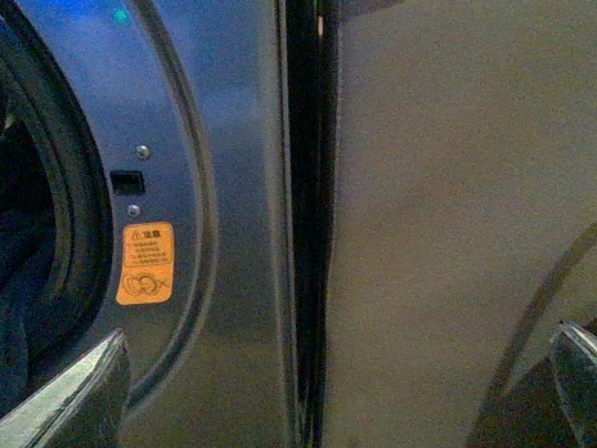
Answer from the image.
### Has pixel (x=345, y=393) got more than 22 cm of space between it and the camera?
yes

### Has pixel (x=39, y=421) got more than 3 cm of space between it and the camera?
yes

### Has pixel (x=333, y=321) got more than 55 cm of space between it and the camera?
no

